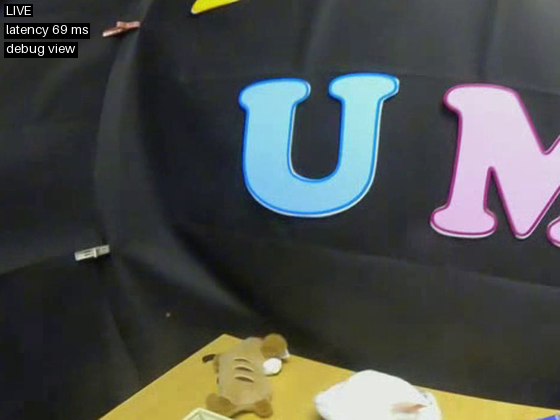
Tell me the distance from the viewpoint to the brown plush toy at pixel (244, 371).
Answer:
67.0 cm.
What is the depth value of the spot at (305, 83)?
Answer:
77.4 cm.
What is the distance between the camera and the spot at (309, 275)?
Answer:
82.1 cm.
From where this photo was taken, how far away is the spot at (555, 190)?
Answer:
54.9 cm.
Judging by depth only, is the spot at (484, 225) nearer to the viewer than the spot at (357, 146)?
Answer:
Yes.
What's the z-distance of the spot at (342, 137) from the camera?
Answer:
74.2 cm.
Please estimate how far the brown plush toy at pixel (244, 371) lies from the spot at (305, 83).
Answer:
63.6 cm.
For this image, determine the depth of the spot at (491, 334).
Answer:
63.4 cm.
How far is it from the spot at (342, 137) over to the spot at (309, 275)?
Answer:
33.0 cm.
